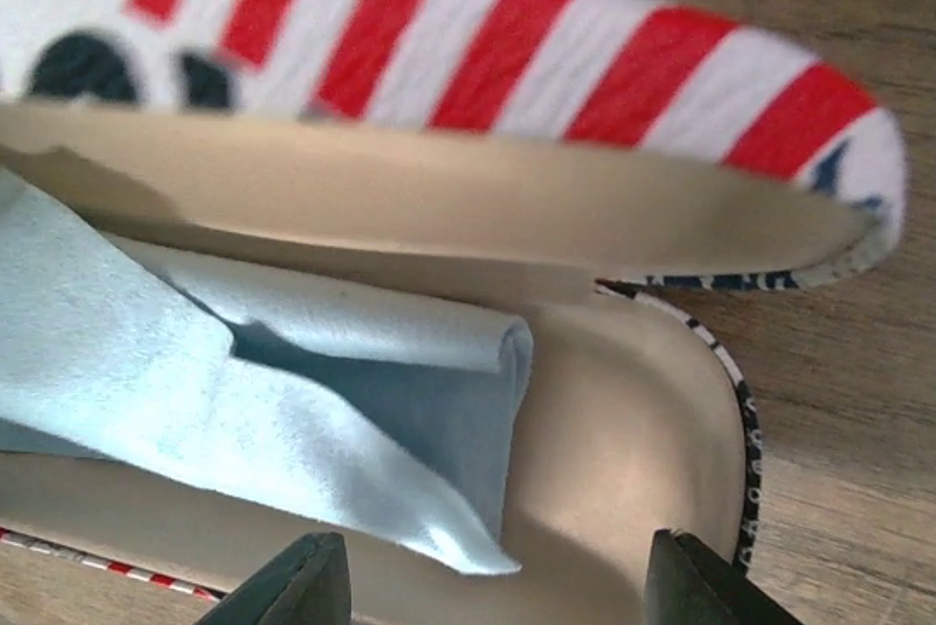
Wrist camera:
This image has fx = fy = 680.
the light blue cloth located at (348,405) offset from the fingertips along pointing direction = 14 millimetres.
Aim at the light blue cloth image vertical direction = Up.
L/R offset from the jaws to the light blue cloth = 22 millimetres to the left.
